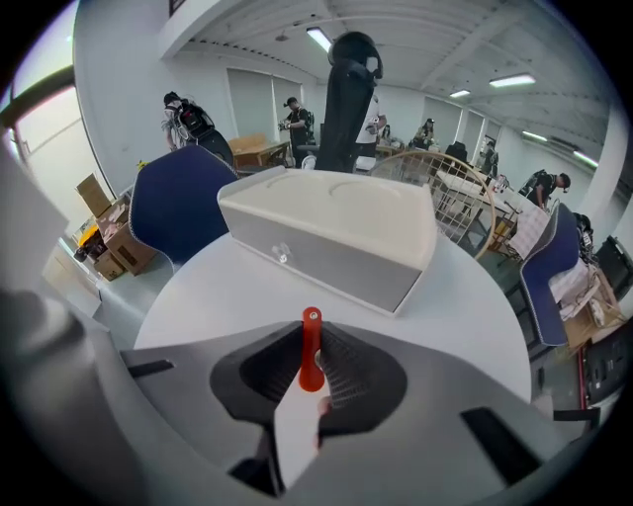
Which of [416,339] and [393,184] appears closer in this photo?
[416,339]

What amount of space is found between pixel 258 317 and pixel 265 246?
0.08 meters

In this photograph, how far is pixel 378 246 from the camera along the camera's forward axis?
0.09m

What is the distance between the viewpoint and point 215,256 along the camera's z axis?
0.20 meters

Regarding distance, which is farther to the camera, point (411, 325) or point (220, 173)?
point (220, 173)

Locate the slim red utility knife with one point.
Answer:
[311, 376]

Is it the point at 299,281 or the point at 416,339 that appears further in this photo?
the point at 299,281

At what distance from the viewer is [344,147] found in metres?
0.55

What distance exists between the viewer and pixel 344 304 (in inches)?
5.59

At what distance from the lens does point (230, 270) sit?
182 mm

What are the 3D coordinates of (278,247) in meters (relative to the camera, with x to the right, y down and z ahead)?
(-0.035, -0.003, 0.140)

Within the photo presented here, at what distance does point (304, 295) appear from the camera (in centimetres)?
15.3

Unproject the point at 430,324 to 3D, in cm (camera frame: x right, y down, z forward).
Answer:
(11.4, 7.3, 11.7)

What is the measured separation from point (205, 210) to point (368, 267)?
0.66 meters

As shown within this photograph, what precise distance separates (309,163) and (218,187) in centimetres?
41.5

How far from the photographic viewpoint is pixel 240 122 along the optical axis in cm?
240.7

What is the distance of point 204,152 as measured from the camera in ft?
1.45

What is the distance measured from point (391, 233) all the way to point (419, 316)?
9.7 centimetres
